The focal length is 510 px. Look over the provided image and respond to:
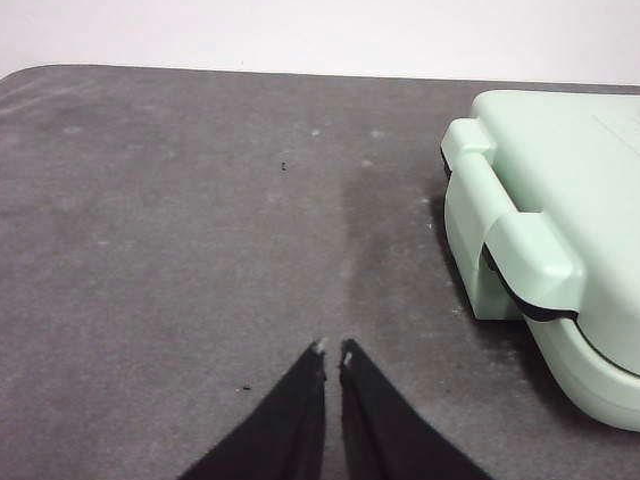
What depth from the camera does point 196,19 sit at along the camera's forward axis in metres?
0.656

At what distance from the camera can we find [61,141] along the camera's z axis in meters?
0.495

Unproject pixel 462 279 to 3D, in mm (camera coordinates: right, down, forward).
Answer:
(93, 26, 335)

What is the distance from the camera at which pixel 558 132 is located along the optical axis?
31.3cm

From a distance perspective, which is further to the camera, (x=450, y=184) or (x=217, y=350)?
(x=450, y=184)

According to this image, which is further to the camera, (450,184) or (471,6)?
(471,6)

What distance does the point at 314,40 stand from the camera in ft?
2.201

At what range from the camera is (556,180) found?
26.1 centimetres

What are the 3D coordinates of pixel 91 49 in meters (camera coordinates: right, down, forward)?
(-0.295, -0.246, 0.675)

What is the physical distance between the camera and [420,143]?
0.514 metres

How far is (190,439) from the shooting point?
238 millimetres

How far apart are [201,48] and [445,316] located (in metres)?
0.524

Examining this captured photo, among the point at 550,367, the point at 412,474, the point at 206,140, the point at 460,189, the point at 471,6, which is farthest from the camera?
the point at 471,6

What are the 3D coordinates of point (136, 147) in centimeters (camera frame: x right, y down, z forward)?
(-17.2, -8.7, 49.0)

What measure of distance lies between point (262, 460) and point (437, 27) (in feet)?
2.236

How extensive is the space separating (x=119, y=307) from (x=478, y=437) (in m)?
0.209

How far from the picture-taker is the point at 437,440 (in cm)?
7.9

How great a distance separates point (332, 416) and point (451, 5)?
0.574 meters

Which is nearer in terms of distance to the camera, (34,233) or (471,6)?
(34,233)

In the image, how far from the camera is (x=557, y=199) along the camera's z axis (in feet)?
0.813

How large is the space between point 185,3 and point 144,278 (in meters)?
0.450

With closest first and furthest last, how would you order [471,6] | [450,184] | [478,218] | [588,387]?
[588,387]
[478,218]
[450,184]
[471,6]

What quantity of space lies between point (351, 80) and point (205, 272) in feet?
1.409
